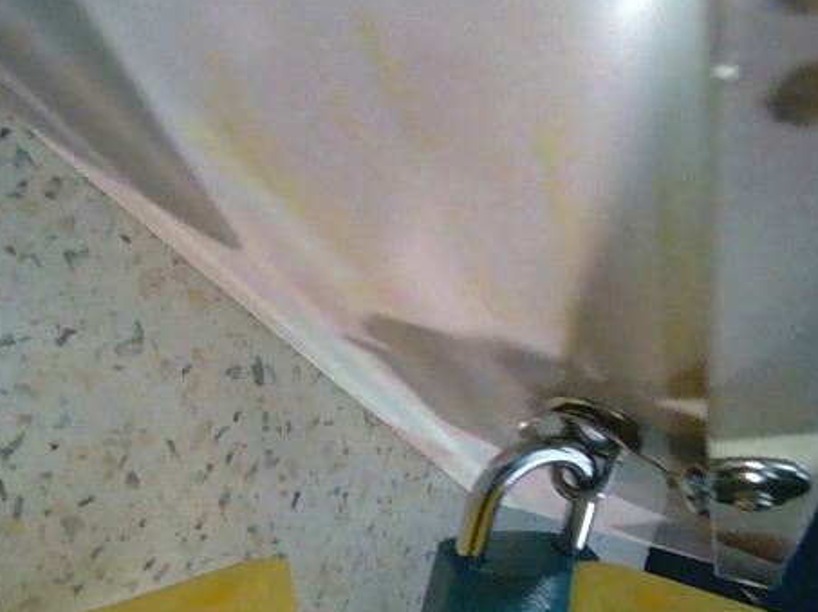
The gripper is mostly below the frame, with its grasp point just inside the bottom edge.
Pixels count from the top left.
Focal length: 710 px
Q: Operator here: in the gripper camera, should I jog up or down to aim at the small metal hasp located at x=613, y=425?
A: up
Q: How far to the side of the end effector does the small metal hasp located at x=613, y=425 lie?
A: right by 2.4 cm
